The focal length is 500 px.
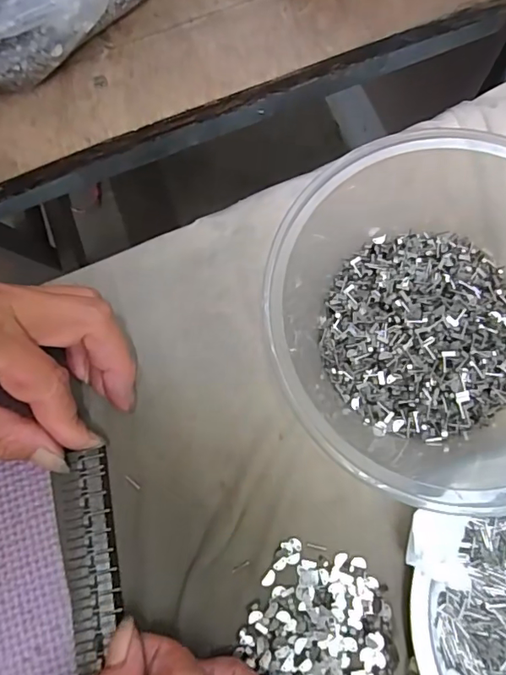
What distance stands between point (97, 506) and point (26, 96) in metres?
0.207

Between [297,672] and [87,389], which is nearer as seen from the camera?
[297,672]

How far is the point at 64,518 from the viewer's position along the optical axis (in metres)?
0.244

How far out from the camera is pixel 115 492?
251mm

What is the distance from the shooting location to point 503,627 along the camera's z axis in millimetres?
221

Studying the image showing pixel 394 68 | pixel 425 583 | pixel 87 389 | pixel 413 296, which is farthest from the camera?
pixel 394 68

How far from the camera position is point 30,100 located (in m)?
0.263

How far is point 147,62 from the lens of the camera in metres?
0.258

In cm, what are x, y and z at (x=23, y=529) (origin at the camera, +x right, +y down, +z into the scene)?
(-10.3, 8.6, 25.6)

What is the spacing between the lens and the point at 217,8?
10.14 inches

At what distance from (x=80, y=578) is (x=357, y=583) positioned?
11.9cm

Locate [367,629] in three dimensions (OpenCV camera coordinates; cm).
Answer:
(5.0, 12.2, 22.7)

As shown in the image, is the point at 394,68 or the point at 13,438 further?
the point at 394,68

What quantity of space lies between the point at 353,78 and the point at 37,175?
198mm

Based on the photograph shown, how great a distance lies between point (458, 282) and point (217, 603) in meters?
0.181

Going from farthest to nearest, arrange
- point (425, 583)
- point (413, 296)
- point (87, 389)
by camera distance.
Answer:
point (87, 389) → point (413, 296) → point (425, 583)

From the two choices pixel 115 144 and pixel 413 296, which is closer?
pixel 413 296

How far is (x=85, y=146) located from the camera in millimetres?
257

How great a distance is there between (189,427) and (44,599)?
0.311 ft

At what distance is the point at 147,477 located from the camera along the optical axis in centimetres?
25.1

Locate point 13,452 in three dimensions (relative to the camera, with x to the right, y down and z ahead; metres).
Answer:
(-0.100, 0.047, 0.235)

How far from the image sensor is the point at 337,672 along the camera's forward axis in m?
0.226

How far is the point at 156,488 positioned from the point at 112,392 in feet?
0.163
